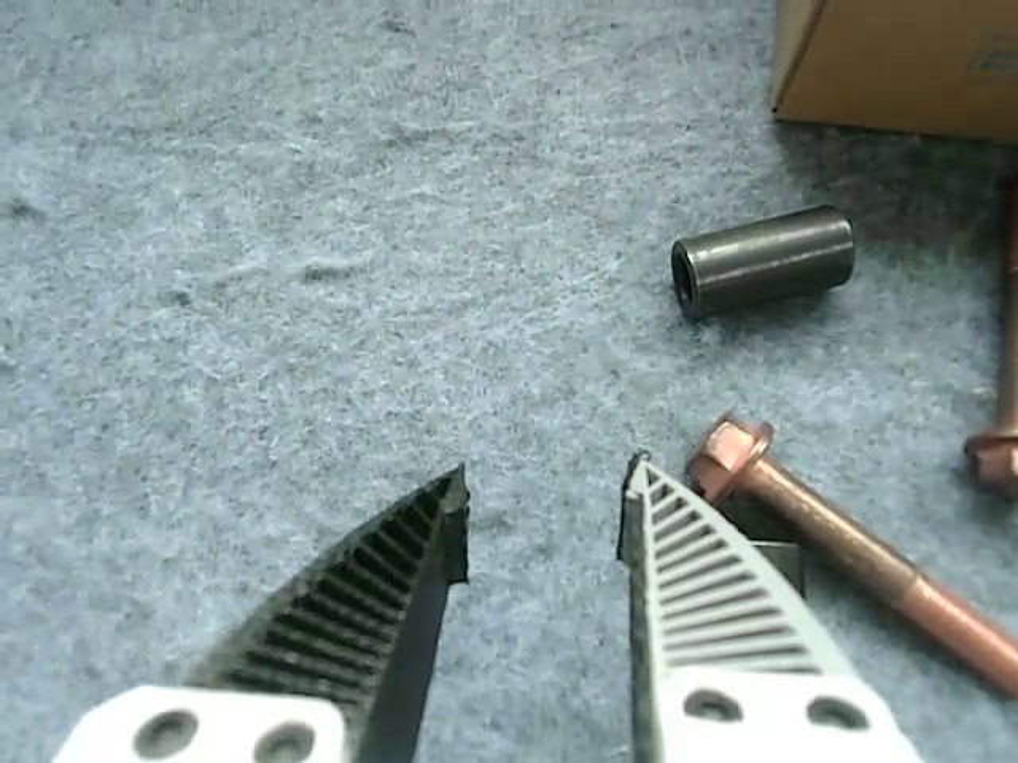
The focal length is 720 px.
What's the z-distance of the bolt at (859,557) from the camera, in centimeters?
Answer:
13.6 cm
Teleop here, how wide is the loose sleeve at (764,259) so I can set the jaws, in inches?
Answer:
0.7 in
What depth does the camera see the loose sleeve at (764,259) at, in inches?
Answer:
5.9 in
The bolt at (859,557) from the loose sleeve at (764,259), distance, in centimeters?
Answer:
6.1 cm
